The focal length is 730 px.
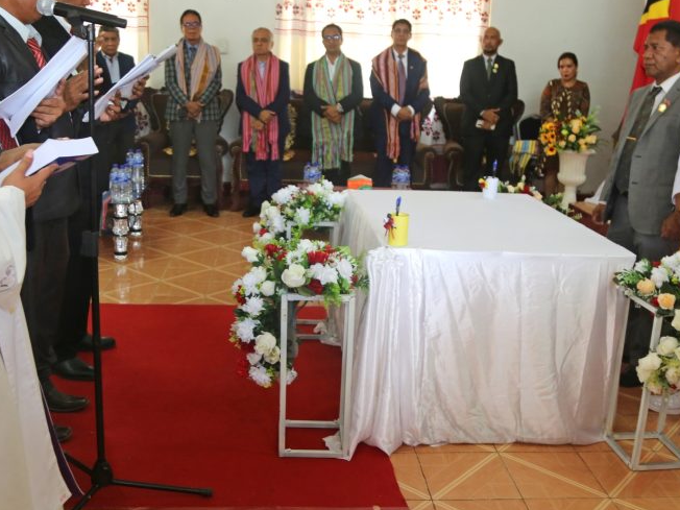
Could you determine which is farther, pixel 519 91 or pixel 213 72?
pixel 519 91

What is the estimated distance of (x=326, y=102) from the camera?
676cm

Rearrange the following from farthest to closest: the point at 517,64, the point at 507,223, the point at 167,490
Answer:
the point at 517,64
the point at 507,223
the point at 167,490

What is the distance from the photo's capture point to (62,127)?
2.77 metres

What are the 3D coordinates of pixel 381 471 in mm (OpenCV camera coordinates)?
(149, 793, 2669)

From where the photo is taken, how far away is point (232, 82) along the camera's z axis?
7720 mm

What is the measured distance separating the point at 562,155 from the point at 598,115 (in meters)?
2.85

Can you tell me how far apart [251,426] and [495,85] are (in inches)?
200

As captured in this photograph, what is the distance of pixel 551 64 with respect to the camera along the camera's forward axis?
8.03 meters

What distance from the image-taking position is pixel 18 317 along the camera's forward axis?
1.68m

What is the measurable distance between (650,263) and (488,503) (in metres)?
1.07

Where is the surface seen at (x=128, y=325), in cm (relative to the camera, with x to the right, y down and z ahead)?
(-115, 39, 392)

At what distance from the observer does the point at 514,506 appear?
99.1 inches

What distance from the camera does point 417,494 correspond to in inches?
100

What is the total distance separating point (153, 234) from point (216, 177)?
105 cm

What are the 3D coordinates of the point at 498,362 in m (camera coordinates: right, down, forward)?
(0.60, 0.41, 2.81)

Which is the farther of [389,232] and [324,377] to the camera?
[324,377]

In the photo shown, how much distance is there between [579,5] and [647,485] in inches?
254

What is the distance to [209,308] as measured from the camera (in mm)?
4242

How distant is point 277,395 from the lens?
10.8 ft

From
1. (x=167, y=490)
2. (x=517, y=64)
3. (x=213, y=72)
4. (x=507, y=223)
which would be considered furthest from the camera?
(x=517, y=64)

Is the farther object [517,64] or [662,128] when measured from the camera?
[517,64]

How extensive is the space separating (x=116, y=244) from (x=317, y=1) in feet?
12.1
